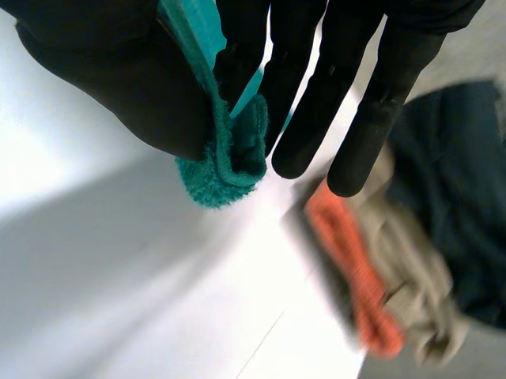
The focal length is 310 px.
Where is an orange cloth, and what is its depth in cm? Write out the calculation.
Location: (329, 216)
Edges: (318, 187), (390, 355)
Size in pixels = sqrt((390 - 318)^2 + (355 - 187)^2) = 183 px
Physical size: about 18.3 cm
Distance from the camera = focal length * physical size / size in pixels = 310 * 18.3 / 183 = 31.0 cm
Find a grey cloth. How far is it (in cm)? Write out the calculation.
Location: (413, 272)
Edges: (377, 271), (433, 247)
Size in pixels = sqrt((433 - 377)^2 + (271 - 247)^2) = 61 px
Physical size: about 5.2 cm
Distance from the camera = focal length * physical size / size in pixels = 310 * 5.2 / 61 = 26.4 cm
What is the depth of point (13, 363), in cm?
17.6
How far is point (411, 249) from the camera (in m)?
0.269
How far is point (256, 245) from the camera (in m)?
0.321
